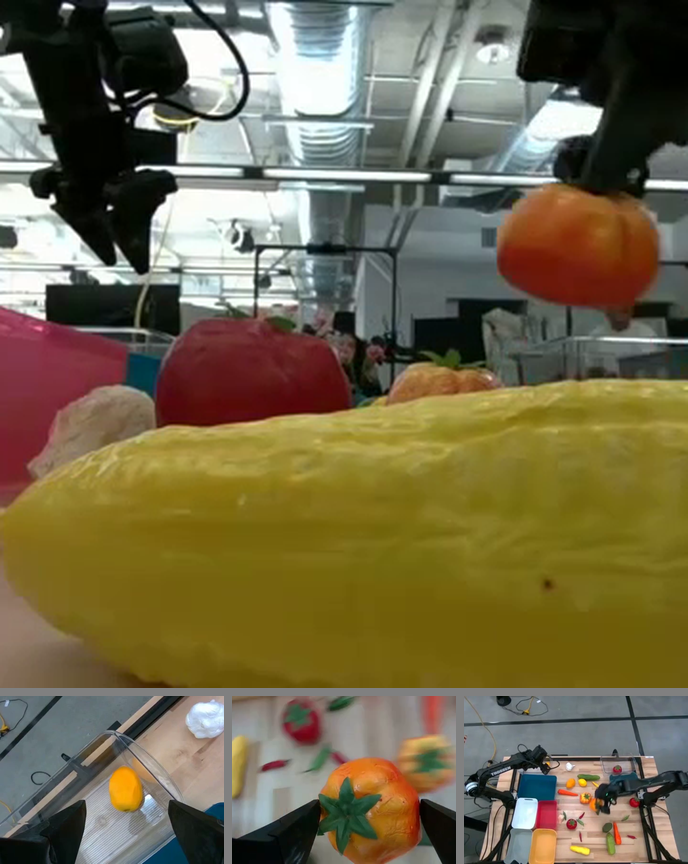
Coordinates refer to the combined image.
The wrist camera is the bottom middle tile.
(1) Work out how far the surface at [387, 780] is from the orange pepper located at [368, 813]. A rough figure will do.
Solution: About 24 mm
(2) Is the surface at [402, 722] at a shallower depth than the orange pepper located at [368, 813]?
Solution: No
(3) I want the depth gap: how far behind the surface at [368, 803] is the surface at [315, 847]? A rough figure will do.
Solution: About 161 mm
